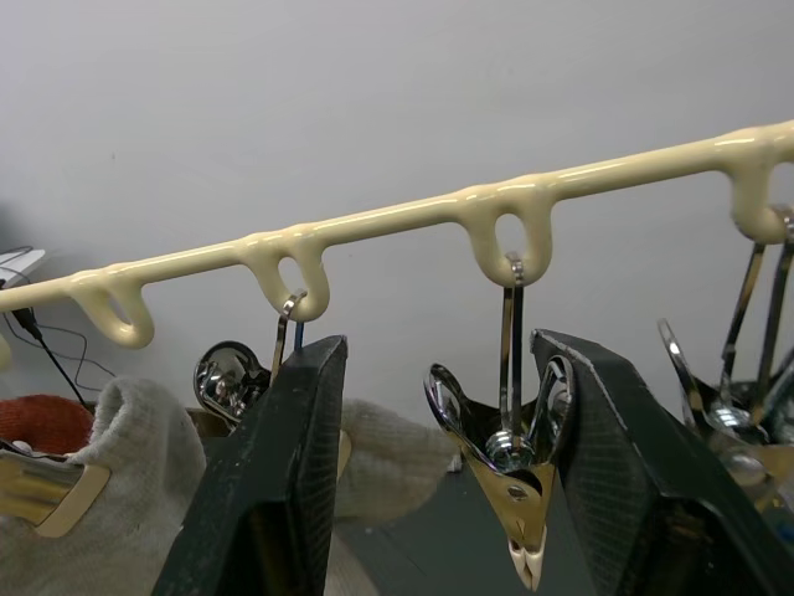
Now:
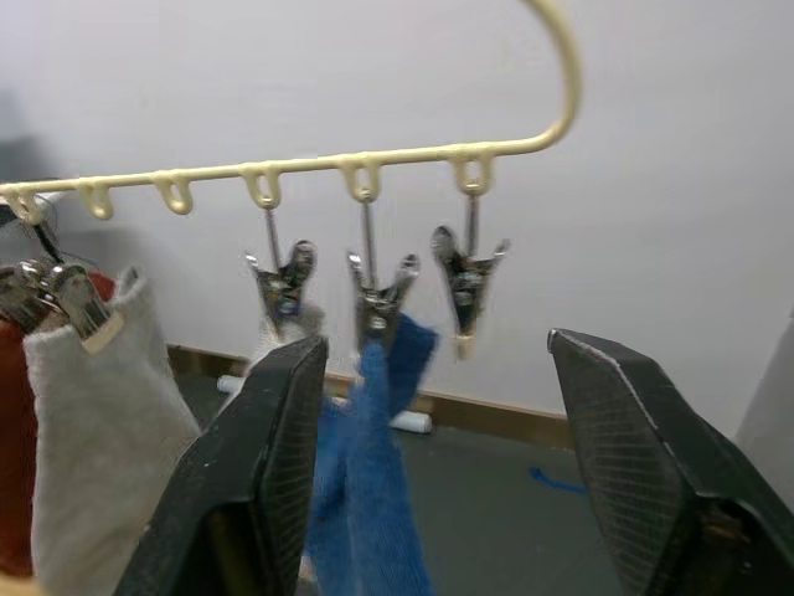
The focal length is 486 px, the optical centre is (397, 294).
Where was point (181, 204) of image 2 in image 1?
moved
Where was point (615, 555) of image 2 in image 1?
on the gripper
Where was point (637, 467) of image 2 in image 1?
on the gripper
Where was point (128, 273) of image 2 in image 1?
moved
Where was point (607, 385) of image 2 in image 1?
on the gripper
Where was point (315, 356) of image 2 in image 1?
on the gripper
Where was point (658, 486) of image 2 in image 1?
on the gripper
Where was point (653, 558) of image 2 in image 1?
on the gripper
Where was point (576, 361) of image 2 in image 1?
on the gripper
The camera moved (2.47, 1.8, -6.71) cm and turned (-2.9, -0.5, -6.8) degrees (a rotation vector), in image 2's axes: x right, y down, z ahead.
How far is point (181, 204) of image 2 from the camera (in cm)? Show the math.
In image 1: it moved, so can't triangulate
Estimated depth ≈ 24.6 cm
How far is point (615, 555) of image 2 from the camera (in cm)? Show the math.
In image 1: it moves with the camera, so can't triangulate
Estimated depth ≈ 7.5 cm
